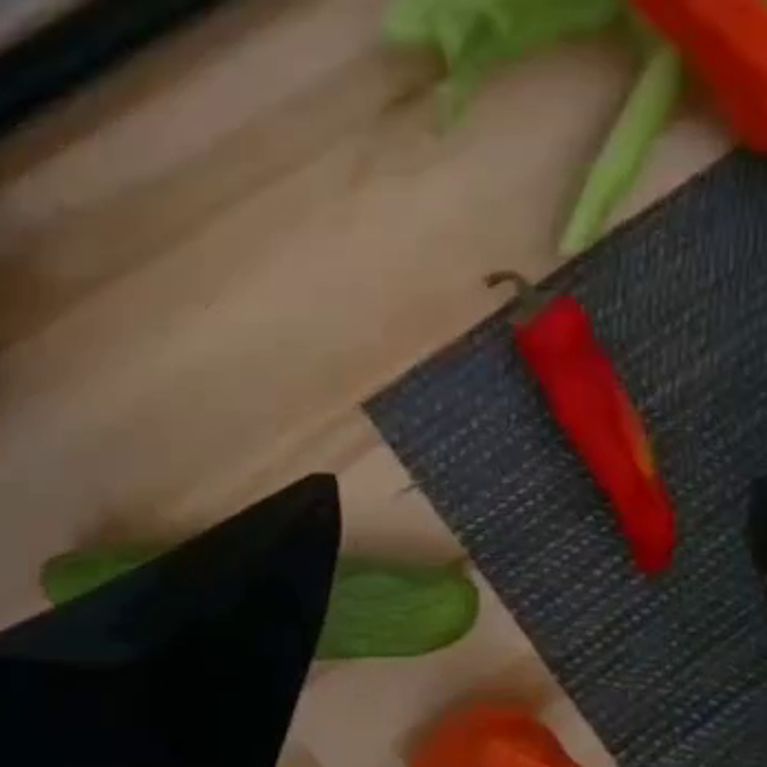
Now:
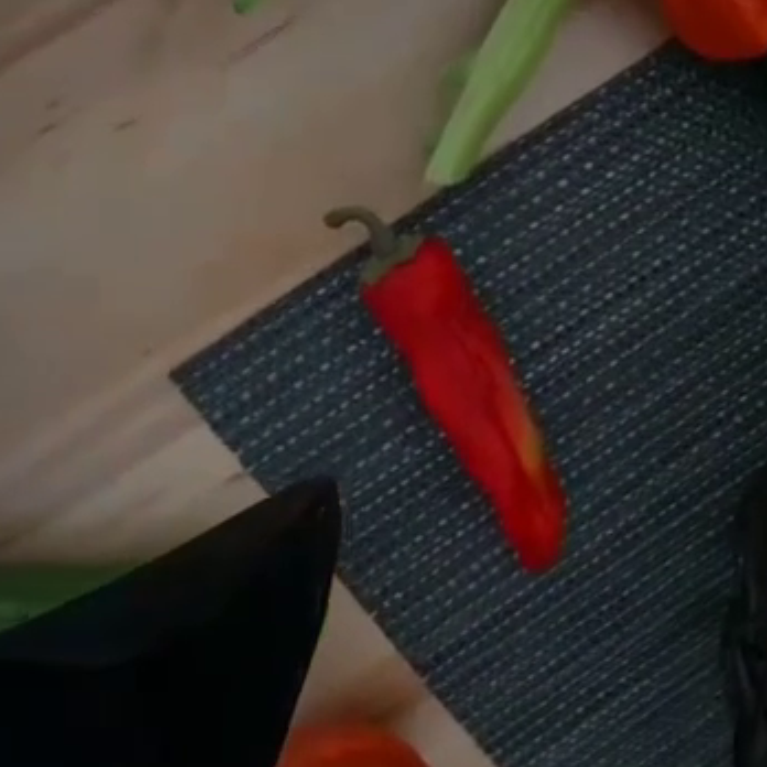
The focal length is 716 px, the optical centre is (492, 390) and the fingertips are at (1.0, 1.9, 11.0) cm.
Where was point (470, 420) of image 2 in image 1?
[597, 437]
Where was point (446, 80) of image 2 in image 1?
[572, 180]
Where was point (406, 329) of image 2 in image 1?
[545, 363]
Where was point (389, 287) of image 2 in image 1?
[532, 330]
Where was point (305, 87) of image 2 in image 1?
[470, 188]
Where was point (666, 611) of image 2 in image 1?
out of view
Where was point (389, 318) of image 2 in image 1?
[532, 354]
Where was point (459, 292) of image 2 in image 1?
[586, 333]
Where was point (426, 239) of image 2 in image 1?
[560, 293]
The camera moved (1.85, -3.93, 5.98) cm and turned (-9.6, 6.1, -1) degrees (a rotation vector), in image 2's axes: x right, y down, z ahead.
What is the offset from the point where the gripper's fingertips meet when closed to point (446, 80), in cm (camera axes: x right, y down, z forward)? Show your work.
Same point in image 1: (572, 180)
Lens distortion: small
With the camera's turn undone = (572, 180) rotated by (9.6, -6.1, 1) degrees = (503, 44)
Shift in x = 503 - 446 = 57 px
Pixels from centre = 503 - 492 = 11 px
Depth = (focal length * move right - pixels from centre * move ahead) / shift = (716 * 1.85 - 11 * 5.98) / 57 = (1324.6 - 65.78) / 57 = 1258.82 / 57 = 22.1 cm
Right of the camera = (x - centre x) * depth / focal length = (446 - 492) * 22.1 / 716 = -1.4 cm
Down from the camera = (y - centre y) * depth / focal length = (80 - 390) * 22.1 / 716 = -9.6 cm
Offset = (right, down, depth) - fingertips = (-1.4, -9.6, 22.1) - (1.0, 1.9, 11.0) = (-2.4, -11.5, 11.1) cm
Between the fingers? no
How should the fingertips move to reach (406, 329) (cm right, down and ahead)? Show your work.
Same point in image 1: (545, 363)
Lens distortion: small
With the camera's turn undone = (545, 363) rotated by (9.6, -6.1, 1) degrees = (470, 241)
Shift in y = 241 - 329 = -88 px
Pixels from centre = 241 - 390 = -149 px
Depth = (focal length * move down - pixels from centre * move ahead) / shift = (716 * (-3.93) - (-149) * 5.98) / (-88) = (-2813.88 - (-891.02)) / (-88) = -1922.86 / (-88) = 21.9 cm
Right of the camera = (x - centre x) * depth / focal length = (406 - 492) * 21.9 / 716 = -2.6 cm
Down from the camera = (y - centre y) * depth / focal length = (329 - 390) * 21.9 / 716 = -1.9 cm
Offset = (right, down, depth) - fingertips = (-2.6, -1.9, 21.9) - (1.0, 1.9, 11.0) = (-3.6, -3.8, 10.9) cm
Between the fingers? no
